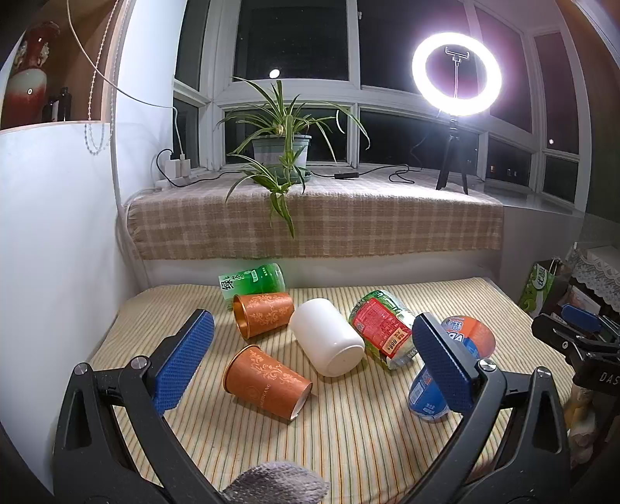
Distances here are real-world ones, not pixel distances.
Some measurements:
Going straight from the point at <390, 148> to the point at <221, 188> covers 39 inches.
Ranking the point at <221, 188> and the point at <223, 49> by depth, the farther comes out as the point at <223, 49>.
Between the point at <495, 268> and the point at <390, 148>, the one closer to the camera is the point at <495, 268>.
